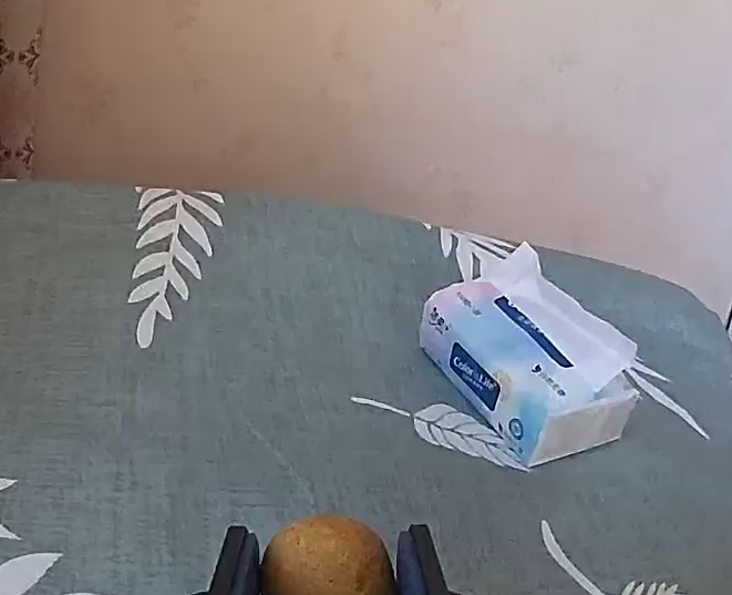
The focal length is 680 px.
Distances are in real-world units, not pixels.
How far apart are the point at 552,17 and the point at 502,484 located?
0.977m

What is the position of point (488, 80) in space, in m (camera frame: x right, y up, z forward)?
(0.216, 0.381, 1.141)

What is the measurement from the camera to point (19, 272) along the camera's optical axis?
416mm

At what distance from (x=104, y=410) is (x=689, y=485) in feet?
1.211

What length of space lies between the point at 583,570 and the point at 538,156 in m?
1.008

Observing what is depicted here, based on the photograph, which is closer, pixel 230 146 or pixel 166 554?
pixel 166 554

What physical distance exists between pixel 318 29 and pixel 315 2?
0.046m

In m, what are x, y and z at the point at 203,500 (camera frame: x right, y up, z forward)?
(-0.078, -0.096, 0.309)

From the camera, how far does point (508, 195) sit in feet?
4.116

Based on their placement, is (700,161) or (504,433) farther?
(700,161)

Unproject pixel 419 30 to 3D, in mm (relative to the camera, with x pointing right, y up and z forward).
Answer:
(92, 447, 1078)

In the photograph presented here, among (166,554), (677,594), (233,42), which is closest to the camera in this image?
(166,554)

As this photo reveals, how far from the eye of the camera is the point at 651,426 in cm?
45.6

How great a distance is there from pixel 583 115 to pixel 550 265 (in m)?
0.720

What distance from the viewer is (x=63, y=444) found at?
1.024 feet

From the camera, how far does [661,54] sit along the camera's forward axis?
1159 millimetres

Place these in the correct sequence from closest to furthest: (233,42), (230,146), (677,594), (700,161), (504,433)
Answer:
(677,594)
(504,433)
(233,42)
(230,146)
(700,161)

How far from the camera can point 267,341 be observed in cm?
42.5

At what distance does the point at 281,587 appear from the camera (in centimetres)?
11.5

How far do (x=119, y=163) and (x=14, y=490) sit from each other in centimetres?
90.9

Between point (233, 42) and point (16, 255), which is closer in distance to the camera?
point (16, 255)

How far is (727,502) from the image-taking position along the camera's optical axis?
1.325ft

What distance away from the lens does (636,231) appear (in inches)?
52.84
